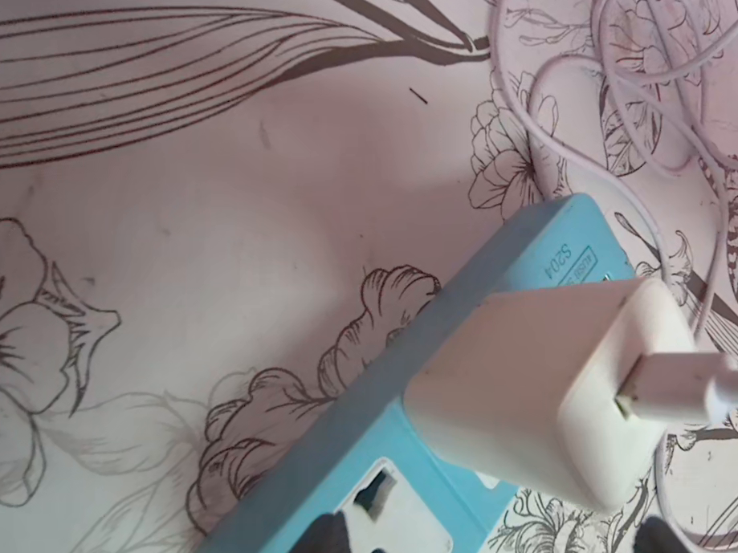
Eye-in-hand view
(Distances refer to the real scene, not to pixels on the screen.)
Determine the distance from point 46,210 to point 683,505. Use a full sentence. The distance of point 46,210 from point 683,505 is about 10.3 inches.
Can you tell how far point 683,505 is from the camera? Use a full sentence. Judging by eye, point 683,505 is 9.1 inches from the camera.
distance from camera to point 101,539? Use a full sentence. The scene depth at point 101,539 is 5.8 inches.
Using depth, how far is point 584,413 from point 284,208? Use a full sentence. distance from point 584,413 to point 284,208 is roughly 4.2 inches
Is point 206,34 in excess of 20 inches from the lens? no
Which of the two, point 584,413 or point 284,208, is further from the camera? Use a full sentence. Comparing how far point 584,413 and point 284,208 are from the camera, the farther is point 284,208.
